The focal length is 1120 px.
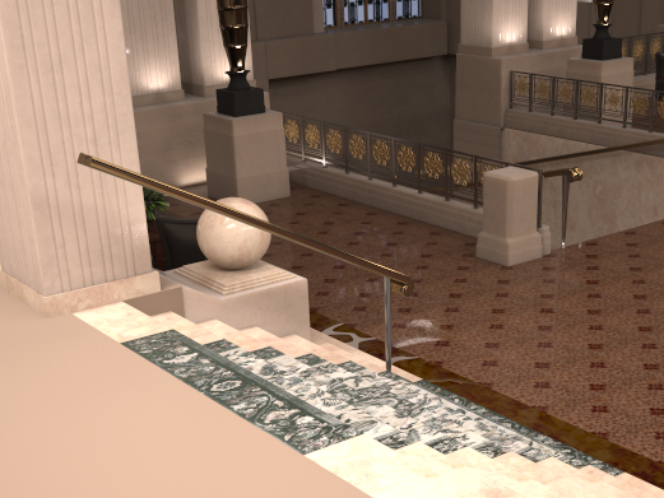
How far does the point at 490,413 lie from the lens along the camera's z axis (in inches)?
278

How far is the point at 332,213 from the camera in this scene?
12.6 m

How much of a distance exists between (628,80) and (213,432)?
41.7ft

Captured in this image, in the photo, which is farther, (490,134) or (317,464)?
(490,134)

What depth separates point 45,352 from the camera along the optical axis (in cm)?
614

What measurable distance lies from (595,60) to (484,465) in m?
12.0

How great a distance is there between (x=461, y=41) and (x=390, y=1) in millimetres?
7713

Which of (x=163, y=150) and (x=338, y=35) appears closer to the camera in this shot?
(x=163, y=150)

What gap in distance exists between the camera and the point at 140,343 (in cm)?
621

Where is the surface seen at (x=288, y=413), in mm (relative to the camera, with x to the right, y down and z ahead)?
(-205, 767, 5233)

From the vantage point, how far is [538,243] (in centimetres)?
1066

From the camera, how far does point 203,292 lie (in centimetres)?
733

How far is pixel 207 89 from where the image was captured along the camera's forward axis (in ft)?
47.0

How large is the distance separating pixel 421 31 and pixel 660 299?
15.7 m

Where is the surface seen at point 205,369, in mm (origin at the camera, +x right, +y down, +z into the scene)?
(-651, 622, 5793)

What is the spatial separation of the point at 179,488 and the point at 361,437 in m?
0.87

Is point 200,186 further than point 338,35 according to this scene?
No

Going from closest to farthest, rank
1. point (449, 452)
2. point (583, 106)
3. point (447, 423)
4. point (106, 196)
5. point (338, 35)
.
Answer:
point (449, 452), point (447, 423), point (106, 196), point (583, 106), point (338, 35)

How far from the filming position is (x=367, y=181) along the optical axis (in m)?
12.9

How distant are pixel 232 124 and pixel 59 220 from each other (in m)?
6.31

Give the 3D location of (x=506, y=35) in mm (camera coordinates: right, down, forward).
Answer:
(2559, -3077, 17053)

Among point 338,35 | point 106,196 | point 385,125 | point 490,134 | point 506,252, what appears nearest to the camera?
point 106,196

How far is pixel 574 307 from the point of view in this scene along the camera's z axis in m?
9.33
